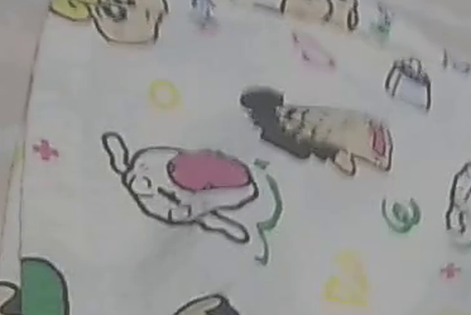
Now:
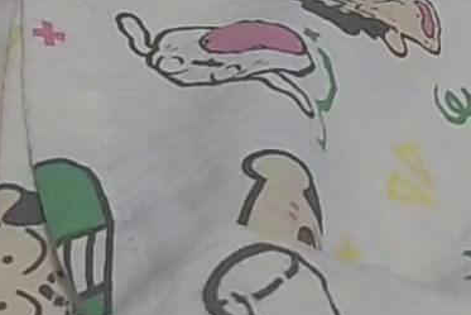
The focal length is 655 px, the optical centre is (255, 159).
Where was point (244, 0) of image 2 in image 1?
[215, 122]
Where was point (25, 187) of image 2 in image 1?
[16, 284]
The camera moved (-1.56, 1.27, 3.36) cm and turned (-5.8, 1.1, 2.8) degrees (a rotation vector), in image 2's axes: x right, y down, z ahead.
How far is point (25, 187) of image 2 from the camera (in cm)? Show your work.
Match in image 1: (16, 284)
Lens distortion: too large to triangulate
Depth by eye: about 12.7 cm
